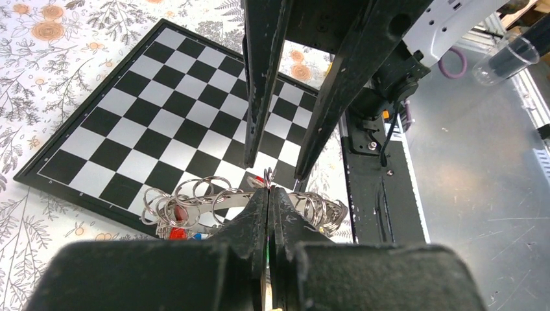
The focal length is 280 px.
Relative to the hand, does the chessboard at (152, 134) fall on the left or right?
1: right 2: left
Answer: 2
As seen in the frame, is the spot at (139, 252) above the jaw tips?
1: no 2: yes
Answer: 1
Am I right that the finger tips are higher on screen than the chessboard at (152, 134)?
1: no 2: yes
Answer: 1
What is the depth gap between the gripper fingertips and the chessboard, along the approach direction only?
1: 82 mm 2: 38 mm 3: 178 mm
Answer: 3
